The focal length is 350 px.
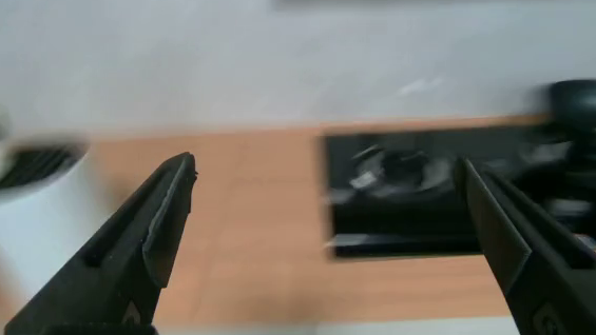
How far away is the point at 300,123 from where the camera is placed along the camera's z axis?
93.9 cm

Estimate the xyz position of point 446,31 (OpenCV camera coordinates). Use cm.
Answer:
(38.4, -35.4, 88.7)

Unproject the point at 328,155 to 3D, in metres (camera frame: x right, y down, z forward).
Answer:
(0.070, -0.028, 0.794)

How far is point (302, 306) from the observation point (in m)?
0.491

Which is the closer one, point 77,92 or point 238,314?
point 238,314

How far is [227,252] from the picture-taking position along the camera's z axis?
1.872ft

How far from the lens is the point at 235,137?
0.881m

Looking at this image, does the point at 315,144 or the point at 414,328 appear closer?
the point at 414,328

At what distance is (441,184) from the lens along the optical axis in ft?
2.270

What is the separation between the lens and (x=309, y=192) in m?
0.691

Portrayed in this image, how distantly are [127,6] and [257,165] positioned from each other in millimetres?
494

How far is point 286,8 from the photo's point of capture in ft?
2.740

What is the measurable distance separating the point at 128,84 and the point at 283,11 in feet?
1.509

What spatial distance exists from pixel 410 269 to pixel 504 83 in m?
0.738

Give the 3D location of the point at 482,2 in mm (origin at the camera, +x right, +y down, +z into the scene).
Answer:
(459, -411, 851)

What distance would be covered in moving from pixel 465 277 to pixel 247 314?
1.087 feet

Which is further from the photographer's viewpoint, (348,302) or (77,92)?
(77,92)

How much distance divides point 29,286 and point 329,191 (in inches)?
19.46

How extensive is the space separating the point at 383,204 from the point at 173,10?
0.666 m

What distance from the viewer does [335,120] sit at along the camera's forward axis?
942 millimetres

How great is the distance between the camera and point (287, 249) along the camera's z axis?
0.571 meters
